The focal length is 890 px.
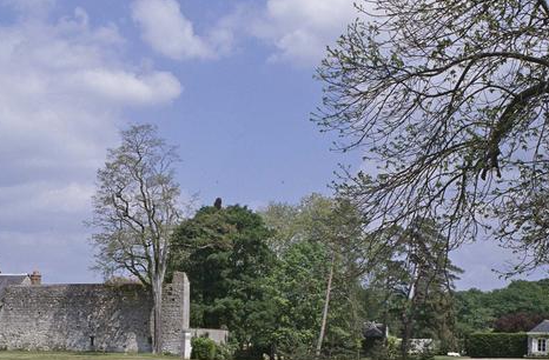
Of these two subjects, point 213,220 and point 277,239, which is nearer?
point 213,220

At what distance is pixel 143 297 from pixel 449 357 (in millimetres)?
22786

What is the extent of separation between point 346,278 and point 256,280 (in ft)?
132

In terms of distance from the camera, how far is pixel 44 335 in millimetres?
53290

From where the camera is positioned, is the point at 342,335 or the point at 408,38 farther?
the point at 342,335

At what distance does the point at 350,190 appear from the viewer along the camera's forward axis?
1172cm

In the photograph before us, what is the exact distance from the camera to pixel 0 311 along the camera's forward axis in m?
54.2

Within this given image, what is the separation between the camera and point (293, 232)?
6952cm

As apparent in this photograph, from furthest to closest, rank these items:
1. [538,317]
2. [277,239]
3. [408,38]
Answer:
[538,317] → [277,239] → [408,38]

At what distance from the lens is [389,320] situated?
5818 cm

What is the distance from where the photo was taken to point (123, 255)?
49.3 m

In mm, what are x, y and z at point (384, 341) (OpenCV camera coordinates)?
(6441, 9535, 53089)

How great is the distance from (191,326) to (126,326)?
3.88 meters

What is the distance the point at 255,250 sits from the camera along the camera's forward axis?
53234 millimetres

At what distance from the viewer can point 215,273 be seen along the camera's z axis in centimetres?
5329

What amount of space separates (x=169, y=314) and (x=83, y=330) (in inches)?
247

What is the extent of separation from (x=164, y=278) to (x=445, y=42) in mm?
40893

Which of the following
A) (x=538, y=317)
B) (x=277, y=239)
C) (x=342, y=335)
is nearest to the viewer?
(x=342, y=335)

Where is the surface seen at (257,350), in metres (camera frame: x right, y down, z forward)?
(-0.96, 9.41, 49.26)

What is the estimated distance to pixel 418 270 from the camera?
11.9 meters

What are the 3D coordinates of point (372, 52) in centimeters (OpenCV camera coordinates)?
(126, -165, 1160)

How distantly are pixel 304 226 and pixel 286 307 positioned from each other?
16.5 metres

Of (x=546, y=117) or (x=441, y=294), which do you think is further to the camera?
(x=441, y=294)
